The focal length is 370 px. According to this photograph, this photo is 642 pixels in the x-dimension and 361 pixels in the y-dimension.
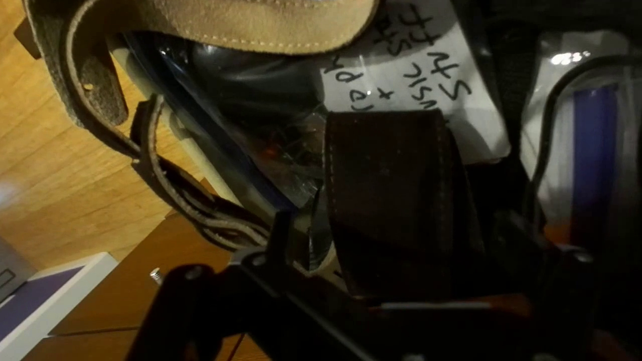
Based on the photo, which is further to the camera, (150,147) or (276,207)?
(276,207)

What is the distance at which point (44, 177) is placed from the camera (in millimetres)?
2069

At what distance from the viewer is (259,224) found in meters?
0.184

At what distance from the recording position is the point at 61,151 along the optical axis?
1871 millimetres

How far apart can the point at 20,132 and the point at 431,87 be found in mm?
2376

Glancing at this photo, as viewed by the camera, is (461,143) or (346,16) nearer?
(346,16)

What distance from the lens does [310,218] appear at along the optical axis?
0.281 m

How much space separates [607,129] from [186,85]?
193mm

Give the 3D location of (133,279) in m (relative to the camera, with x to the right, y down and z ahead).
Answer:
(-0.237, 0.120, 0.459)

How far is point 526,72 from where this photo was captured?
15.8 centimetres

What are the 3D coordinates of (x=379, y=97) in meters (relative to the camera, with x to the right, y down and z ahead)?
(0.028, -0.042, 0.180)

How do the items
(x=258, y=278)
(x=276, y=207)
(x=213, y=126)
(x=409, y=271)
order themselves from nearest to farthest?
(x=258, y=278), (x=409, y=271), (x=213, y=126), (x=276, y=207)

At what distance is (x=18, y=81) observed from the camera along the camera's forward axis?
1692 mm

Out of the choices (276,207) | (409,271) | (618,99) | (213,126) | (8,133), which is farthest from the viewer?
(8,133)

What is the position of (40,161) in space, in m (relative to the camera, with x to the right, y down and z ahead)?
(-1.532, -0.117, 1.991)

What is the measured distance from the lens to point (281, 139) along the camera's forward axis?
21.7 centimetres

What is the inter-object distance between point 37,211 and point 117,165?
1.011 metres

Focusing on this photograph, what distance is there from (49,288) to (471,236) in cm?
290.6

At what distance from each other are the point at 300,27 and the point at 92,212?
235.2 centimetres

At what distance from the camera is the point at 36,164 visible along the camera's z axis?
2.020 m

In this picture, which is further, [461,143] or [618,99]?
[461,143]

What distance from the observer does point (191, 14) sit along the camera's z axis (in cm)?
16.4

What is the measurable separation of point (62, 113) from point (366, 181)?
199.4 centimetres
